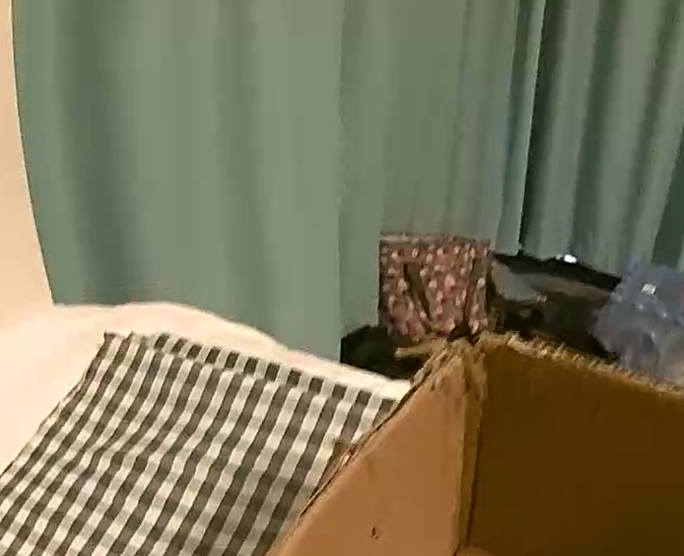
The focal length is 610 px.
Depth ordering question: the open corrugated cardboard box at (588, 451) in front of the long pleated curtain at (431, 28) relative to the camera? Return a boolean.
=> true
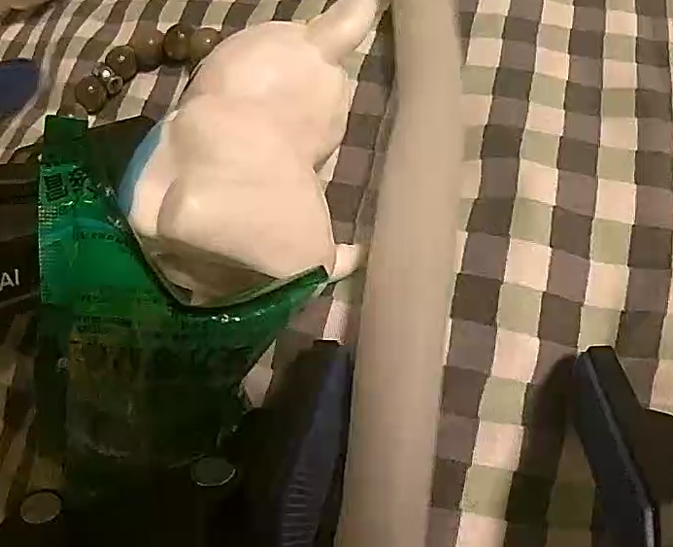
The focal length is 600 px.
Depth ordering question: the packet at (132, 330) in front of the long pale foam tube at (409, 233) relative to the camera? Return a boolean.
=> true
